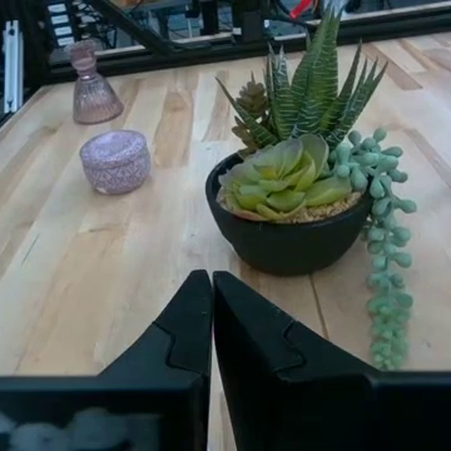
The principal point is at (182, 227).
Give me the signed offset of the potted succulent from the camera along each of the axes x right, y down, z forward, in centimeters.
(6.5, -1.7, 22.0)
The camera defines the axes x right, y down, z forward. What's the position of the plant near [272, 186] relative to it in centimeters?
(5.0, -2.1, 22.1)
